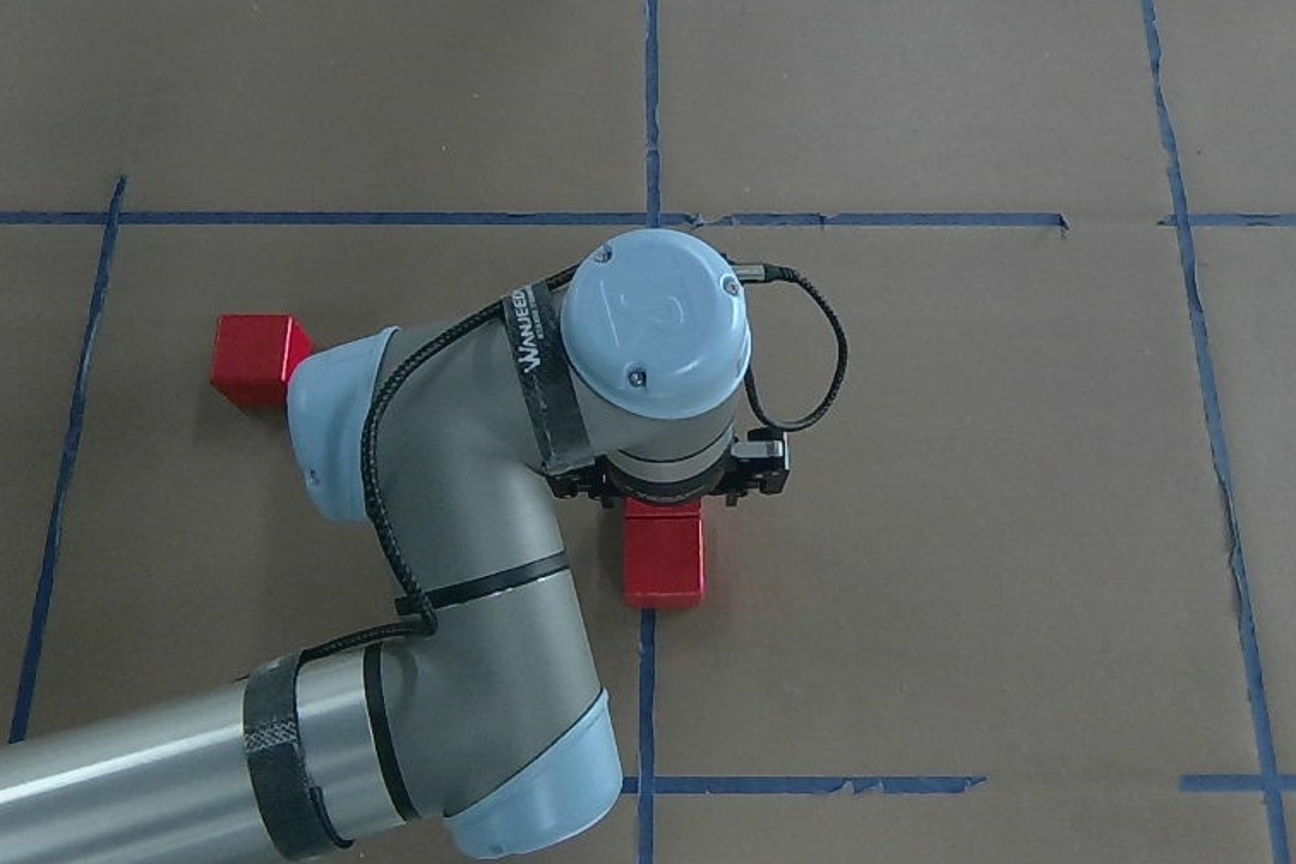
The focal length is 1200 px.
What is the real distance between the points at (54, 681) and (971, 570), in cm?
60.4
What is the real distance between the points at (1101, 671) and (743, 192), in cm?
41.8
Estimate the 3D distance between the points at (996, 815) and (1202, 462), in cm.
28.2
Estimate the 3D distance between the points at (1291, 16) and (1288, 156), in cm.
13.2
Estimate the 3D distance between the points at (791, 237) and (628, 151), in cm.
14.3
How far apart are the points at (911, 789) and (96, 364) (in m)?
0.63
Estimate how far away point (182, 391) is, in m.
0.85
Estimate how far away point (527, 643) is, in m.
0.49
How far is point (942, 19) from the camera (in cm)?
96.8
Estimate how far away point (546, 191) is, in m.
0.90
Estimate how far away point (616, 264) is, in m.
0.48
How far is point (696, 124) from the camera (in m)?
0.93
